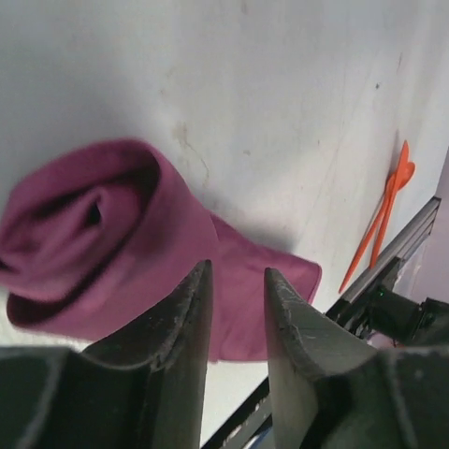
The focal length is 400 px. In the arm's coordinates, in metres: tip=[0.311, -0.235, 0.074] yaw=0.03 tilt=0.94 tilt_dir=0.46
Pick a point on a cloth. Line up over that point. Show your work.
Cloth: pixel (108, 231)
Spot straight below the gripper: (165, 239)
Gap right in the picture ≈ -0.022 m
Gap up in the picture ≈ 0.012 m
Picture right, in the arm's axes = (cos(yaw), sin(yaw)) = (cos(0.03), sin(0.03)) = (1.000, 0.030)
Picture up, in the arm's axes = (-sin(yaw), cos(yaw)) = (-0.030, 1.000)
Move = gap right * picture right + gap up * picture up = -0.022 * (1.000, 0.030) + 0.012 * (-0.030, 1.000) = (-0.022, 0.011) m
New position = tip + move = (0.311, -0.235) + (-0.022, 0.011) = (0.289, -0.224) m
Distance to move = sqrt((-0.022)^2 + 0.011^2) = 0.025 m
Lined up before the move (within 0.02 m)? 0.025 >= 0.02, so no
